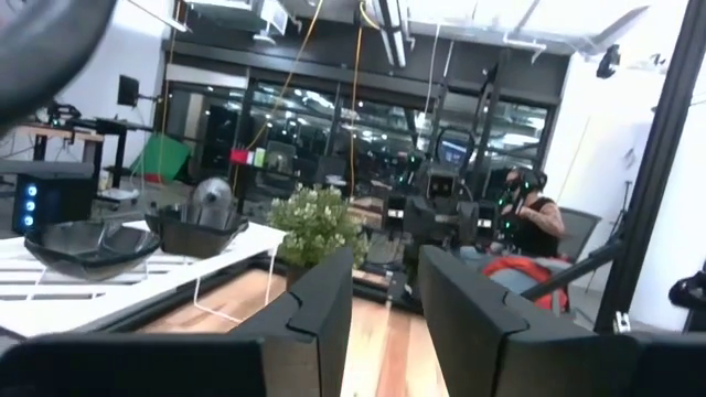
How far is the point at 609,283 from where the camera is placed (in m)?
0.651

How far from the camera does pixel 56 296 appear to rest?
221 mm

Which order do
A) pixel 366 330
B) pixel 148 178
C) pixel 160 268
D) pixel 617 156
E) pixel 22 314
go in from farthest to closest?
pixel 148 178
pixel 617 156
pixel 366 330
pixel 160 268
pixel 22 314

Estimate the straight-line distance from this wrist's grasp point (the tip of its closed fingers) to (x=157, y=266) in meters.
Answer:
0.279

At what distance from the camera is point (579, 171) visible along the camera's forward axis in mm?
3425

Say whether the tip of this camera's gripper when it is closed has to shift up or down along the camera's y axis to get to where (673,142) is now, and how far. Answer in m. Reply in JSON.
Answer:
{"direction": "up", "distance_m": 0.118}

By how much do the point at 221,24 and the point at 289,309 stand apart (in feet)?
17.197

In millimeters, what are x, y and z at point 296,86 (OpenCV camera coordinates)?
(-740, -1439, 4454)

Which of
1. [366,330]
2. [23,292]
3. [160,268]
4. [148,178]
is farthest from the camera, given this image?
[148,178]

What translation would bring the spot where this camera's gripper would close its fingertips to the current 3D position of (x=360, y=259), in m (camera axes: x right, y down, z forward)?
(-0.002, 0.083, 0.519)

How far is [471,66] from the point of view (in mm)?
4060

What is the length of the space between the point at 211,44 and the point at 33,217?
9.405 ft

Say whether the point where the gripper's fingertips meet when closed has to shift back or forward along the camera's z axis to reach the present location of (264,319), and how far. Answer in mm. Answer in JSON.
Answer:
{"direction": "back", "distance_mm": 45}

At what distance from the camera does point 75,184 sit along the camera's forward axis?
2.929 meters

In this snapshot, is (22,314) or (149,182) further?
(149,182)

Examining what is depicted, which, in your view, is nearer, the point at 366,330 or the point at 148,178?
the point at 366,330

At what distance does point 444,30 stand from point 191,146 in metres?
3.363

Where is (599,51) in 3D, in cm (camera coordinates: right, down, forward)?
(236.5, -145.9, 342.2)

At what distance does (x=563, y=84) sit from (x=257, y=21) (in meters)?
3.536

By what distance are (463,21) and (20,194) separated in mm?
4253

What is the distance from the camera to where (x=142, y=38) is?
3.876 metres

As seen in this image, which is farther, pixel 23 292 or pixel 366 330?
pixel 366 330

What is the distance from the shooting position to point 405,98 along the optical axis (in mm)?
4240

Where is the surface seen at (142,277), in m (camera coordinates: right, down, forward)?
(-0.173, 0.062, 0.289)

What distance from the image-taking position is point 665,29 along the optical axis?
3.082 metres

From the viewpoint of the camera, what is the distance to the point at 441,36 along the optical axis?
409.8 cm

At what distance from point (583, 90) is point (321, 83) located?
2.834 m
